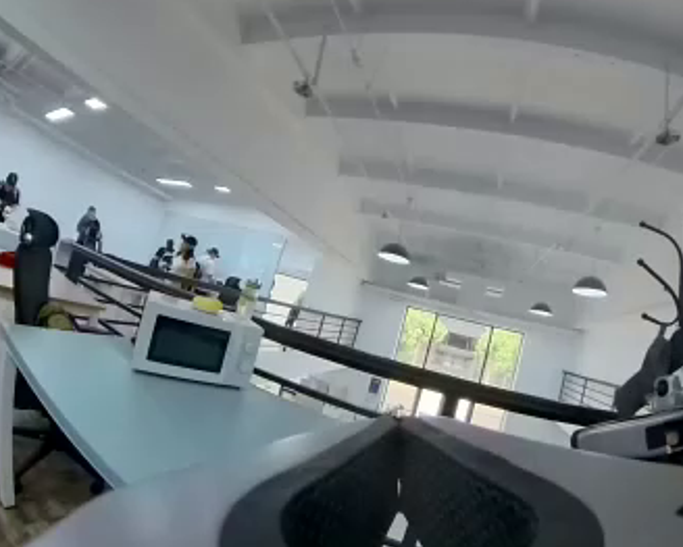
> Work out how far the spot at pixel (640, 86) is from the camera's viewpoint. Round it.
6 feet
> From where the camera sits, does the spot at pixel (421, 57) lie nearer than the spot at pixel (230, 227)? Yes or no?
yes
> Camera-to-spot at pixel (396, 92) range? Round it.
11 feet
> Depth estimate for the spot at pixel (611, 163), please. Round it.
10 feet
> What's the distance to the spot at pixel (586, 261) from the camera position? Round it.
17 feet
